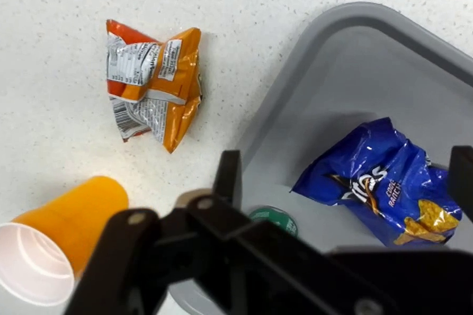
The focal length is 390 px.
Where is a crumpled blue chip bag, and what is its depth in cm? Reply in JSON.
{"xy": [375, 182], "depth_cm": 33.4}
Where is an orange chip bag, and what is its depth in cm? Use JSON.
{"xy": [155, 84], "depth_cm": 34.2}
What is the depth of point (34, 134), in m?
0.440
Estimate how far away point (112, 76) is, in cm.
34.8
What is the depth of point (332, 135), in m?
0.371
